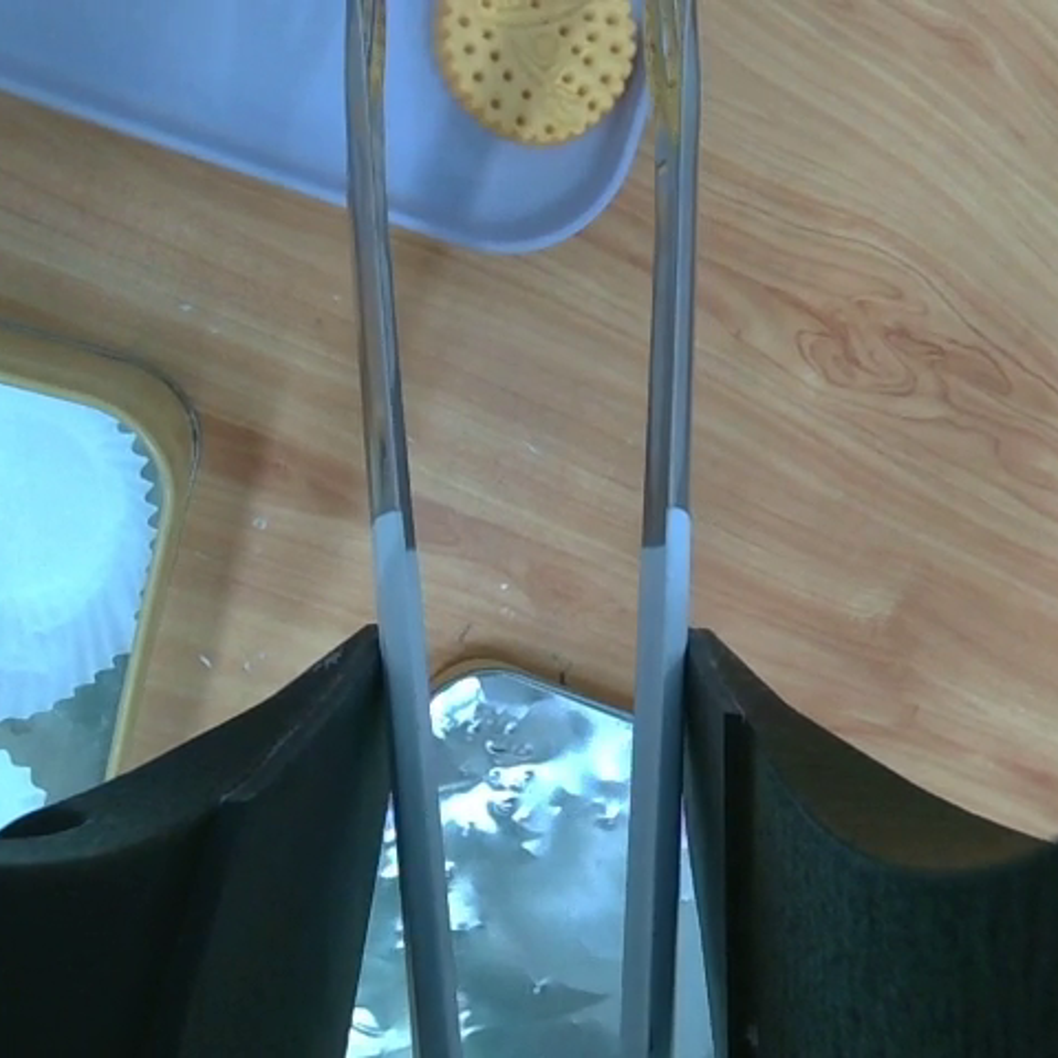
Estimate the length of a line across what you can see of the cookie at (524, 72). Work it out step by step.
True size ≈ 4.6 cm
Edges: (441, 72), (631, 72)
Apparent size = 631 - 441 = 190 px
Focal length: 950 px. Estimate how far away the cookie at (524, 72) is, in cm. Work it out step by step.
Distance from the camera = focal length × true size / apparent size = 950 × 4.6 / 190 = 23.0 cm
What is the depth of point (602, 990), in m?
0.32
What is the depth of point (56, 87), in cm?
20.2
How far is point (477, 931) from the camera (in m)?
0.30
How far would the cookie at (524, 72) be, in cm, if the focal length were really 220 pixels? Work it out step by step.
Distance from the camera = focal length × true size / apparent size = 220 × 4.6 / 190 = 5.3 cm
